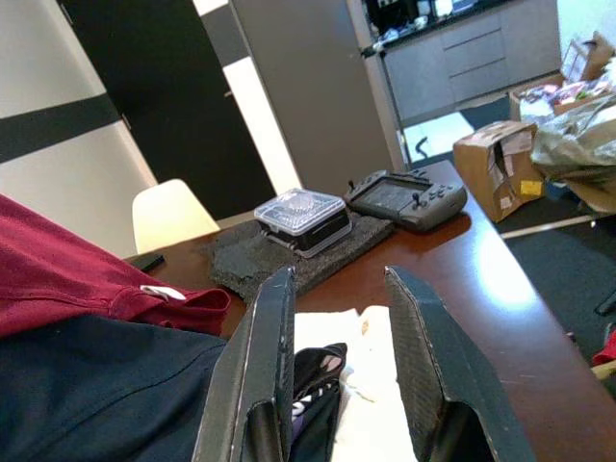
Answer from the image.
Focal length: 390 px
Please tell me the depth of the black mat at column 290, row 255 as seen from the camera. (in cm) 57.4 cm
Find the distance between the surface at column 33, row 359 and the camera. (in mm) 251 mm
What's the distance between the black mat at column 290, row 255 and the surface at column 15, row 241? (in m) 0.344 m
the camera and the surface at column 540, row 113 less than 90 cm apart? no
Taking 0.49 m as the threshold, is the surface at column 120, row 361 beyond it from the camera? no
